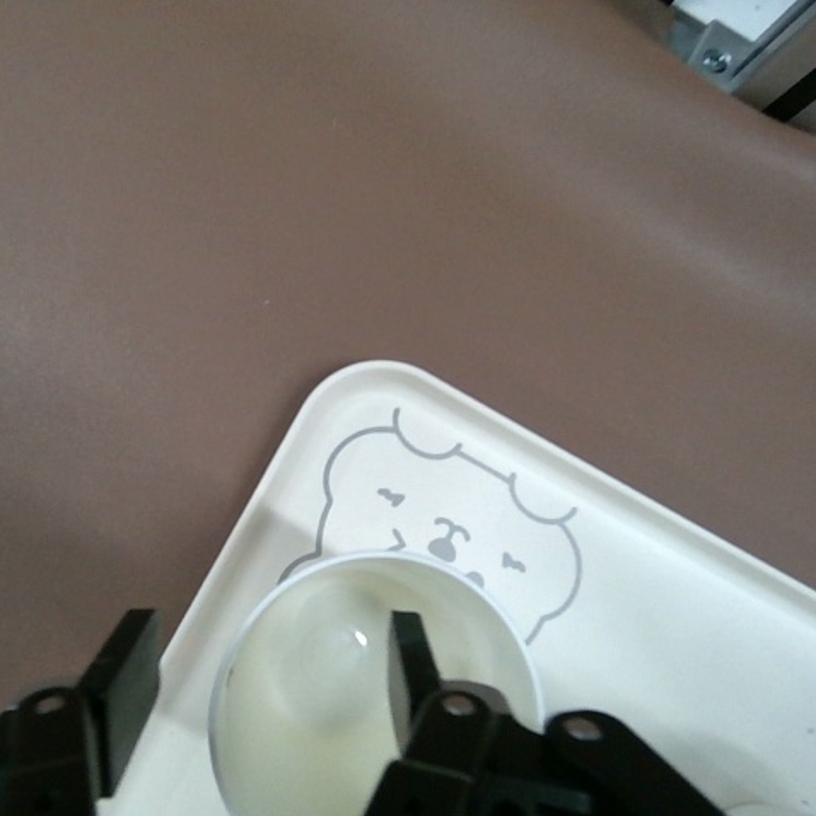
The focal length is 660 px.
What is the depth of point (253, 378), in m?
0.246
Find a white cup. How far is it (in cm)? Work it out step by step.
Location: (301, 729)
Edges: (210, 750), (503, 612)
Size in the image = sqrt((503 - 210)^2 + (750 - 612)^2) = 324 px
Physical size: about 9.7 cm
Distance from the camera = focal length * physical size / size in the image = 660 * 9.7 / 324 = 19.8 cm
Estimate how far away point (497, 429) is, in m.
0.246
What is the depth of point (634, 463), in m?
0.254
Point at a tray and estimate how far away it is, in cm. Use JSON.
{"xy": [654, 623], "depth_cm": 24.1}
